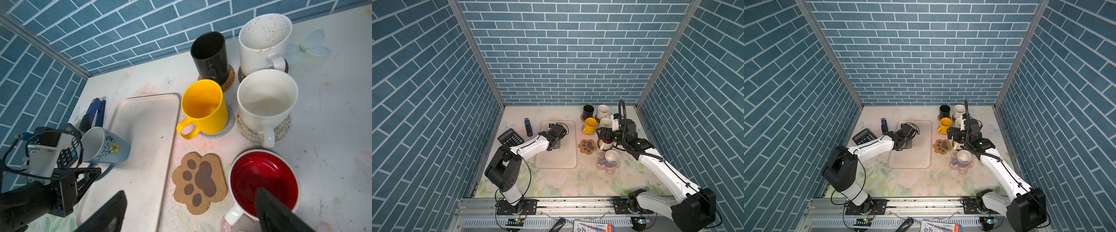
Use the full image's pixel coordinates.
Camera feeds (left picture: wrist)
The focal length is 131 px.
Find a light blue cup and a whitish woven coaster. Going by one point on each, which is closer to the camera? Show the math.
Light blue cup: at (106, 147), depth ≈ 31.8 cm
Whitish woven coaster: at (282, 128), depth ≈ 26.6 cm
Comparison: 26.6 < 31.8
Closer to the camera: whitish woven coaster
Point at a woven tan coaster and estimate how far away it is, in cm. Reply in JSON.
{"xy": [230, 77], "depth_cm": 36.0}
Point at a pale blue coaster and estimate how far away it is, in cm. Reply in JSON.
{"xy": [230, 120], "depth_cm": 31.4}
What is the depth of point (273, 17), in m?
0.260
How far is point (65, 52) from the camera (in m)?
0.619
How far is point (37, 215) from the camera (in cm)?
21.0
